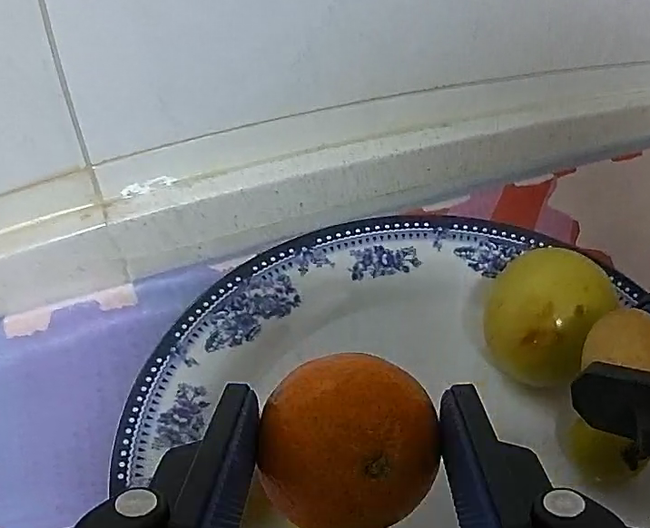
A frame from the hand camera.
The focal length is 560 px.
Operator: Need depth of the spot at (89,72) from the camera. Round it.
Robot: Approx. 7 inches
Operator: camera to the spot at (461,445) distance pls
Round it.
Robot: Approx. 4 inches
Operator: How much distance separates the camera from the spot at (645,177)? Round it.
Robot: Approx. 11 inches
